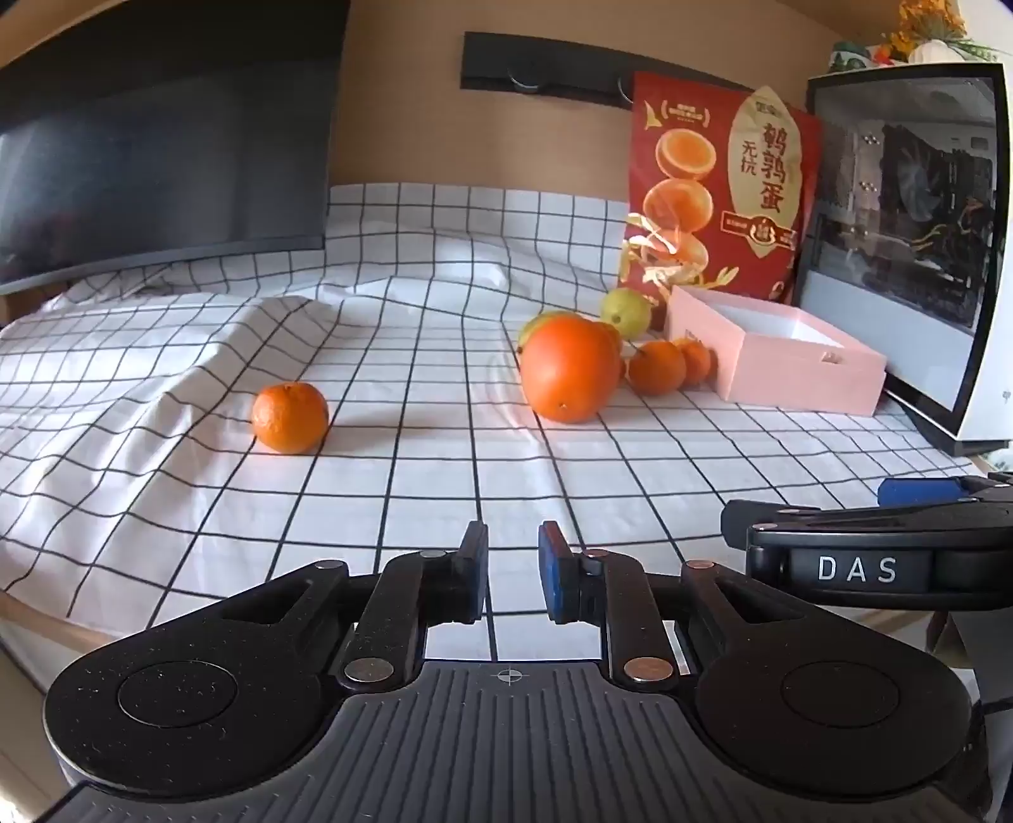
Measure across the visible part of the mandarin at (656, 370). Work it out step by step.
True size ≈ 4.6 cm
Opposite edges: (656, 340), (656, 395)
Size in the image = 395 − 340 = 55 px
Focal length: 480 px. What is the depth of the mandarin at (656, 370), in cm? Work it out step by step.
Distance = focal length × true size / size in the image = 480 × 4.6 / 55 = 40.1 cm
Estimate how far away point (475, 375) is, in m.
0.406
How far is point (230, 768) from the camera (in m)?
0.036
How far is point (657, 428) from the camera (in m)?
0.343
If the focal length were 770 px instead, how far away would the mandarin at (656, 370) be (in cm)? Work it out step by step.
Distance = focal length × true size / size in the image = 770 × 4.6 / 55 = 64.4 cm
